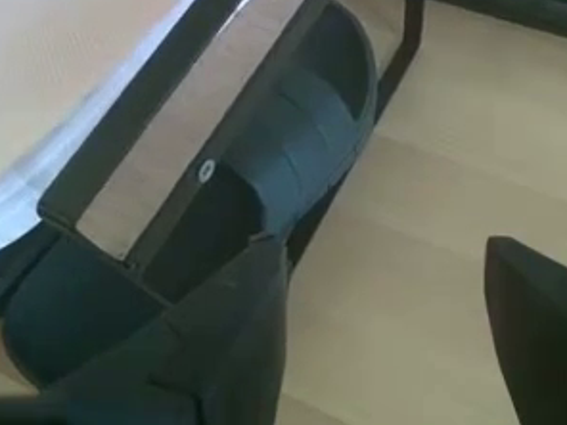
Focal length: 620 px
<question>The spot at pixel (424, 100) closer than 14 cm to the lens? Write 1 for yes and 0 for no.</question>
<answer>0</answer>
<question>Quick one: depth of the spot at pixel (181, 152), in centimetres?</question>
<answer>15.2 cm</answer>
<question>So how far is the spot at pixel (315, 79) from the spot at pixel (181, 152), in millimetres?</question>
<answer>143 mm</answer>
